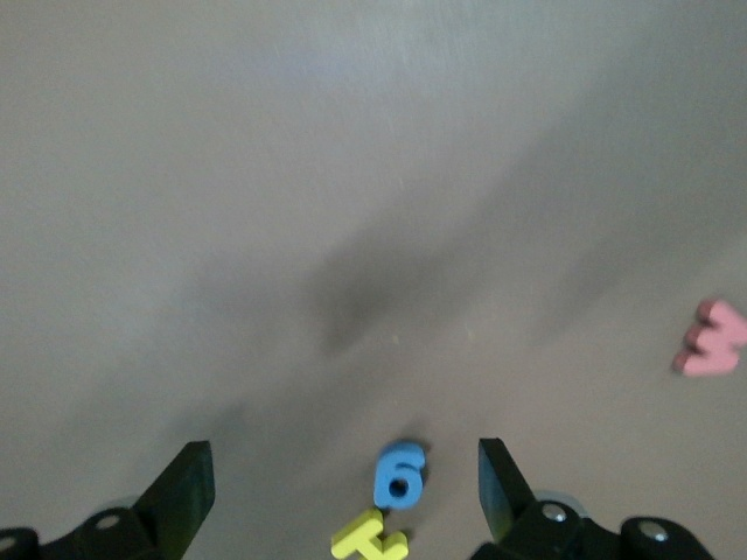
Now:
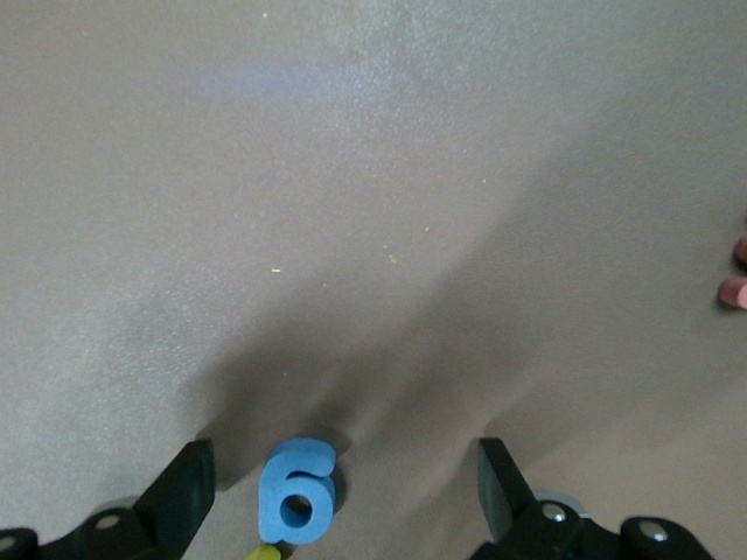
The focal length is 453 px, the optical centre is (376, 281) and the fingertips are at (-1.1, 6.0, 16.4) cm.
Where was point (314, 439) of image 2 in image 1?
[411, 443]
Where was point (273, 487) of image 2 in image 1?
[386, 472]
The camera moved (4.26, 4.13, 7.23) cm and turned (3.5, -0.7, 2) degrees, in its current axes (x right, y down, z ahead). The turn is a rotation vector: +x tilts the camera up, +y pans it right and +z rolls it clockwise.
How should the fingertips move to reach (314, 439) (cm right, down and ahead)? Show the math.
Same point in image 1: (411, 443)
Lens distortion: small
Corrected for the turn = (411, 443) rotated by (-3.5, 0.7, -2) degrees = (424, 474)
Parallax in x = 424 − 314 = 110 px
Pixels from centre = 424 − 376 = 48 px
Depth = (focal length × move right − pixels from centre × move ahead) ÷ parallax = (453 × 4.26 − 48 × 7.23) ÷ 110 = (1929.78 − 347.04) ÷ 110 = 1582.74 ÷ 110 = 14.4 cm
Right of the camera = (x − centre x) × depth ÷ focal length = (314 − 376) × 14.4 ÷ 453 = -2.0 cm
Down from the camera = (y − centre y) × depth ÷ focal length = (439 − 281) × 14.4 ÷ 453 = 5.0 cm
Offset = (right, down, depth) − fingertips = (-2.0, 5.0, 14.4) − (-1.1, 6.0, 16.4) = (-0.9, -1.0, -2.0) cm
Is that point where the fingertips would close? maybe
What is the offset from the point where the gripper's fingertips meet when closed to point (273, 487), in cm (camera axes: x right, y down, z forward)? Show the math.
Same point in image 1: (386, 472)
Lens distortion: small
Corrected for the turn = (386, 472) rotated by (-3.5, 0.7, -2) degrees = (399, 505)
Parallax in x = 399 − 273 = 126 px
Pixels from centre = 399 − 376 = 23 px
Depth = (focal length × move right − pixels from centre × move ahead) ÷ parallax = (453 × 4.26 − 23 × 7.23) ÷ 126 = (1929.78 − 166.29) ÷ 126 = 1763.49 ÷ 126 = 14.0 cm
Right of the camera = (x − centre x) × depth ÷ focal length = (273 − 376) × 14.0 ÷ 453 = -3.2 cm
Down from the camera = (y − centre y) × depth ÷ focal length = (487 − 281) × 14.0 ÷ 453 = 6.4 cm
Offset = (right, down, depth) − fingertips = (-3.2, 6.4, 14.0) − (-1.1, 6.0, 16.4) = (-2.1, 0.4, -2.4) cm
Is that point where the fingertips would close? maybe
